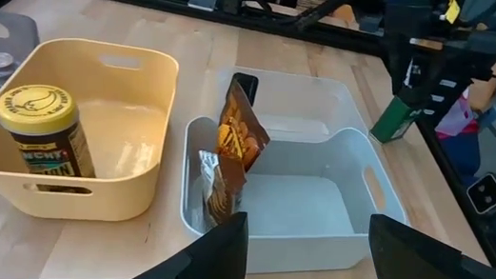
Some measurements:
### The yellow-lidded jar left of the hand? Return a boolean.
true

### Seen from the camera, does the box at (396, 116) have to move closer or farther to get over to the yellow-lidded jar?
closer

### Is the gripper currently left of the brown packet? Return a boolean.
false

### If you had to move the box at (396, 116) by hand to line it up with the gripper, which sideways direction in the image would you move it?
left

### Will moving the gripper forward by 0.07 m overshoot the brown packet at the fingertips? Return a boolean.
false

